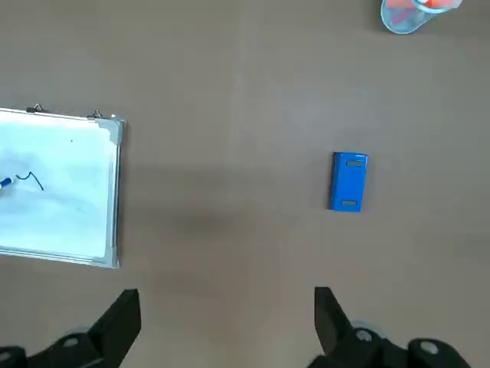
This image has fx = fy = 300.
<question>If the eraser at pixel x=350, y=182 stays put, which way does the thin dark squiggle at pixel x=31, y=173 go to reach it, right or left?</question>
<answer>right</answer>
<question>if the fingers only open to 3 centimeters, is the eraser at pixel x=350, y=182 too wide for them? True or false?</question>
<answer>True</answer>
